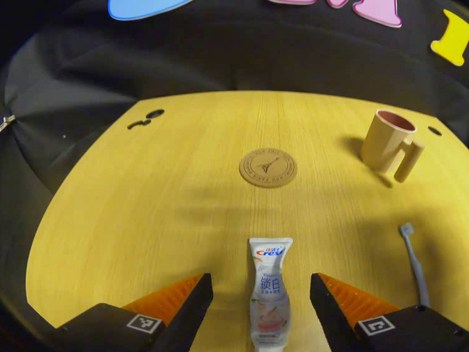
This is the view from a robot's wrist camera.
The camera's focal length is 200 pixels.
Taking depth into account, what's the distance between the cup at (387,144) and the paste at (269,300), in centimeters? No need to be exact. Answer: roughly 30 centimeters
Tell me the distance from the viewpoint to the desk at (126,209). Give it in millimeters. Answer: roughly 246 millimeters
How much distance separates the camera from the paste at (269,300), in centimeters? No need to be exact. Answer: roughly 16 centimeters
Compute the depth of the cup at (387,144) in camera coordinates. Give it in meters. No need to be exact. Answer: roughly 0.27 meters
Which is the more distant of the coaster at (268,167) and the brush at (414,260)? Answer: the coaster
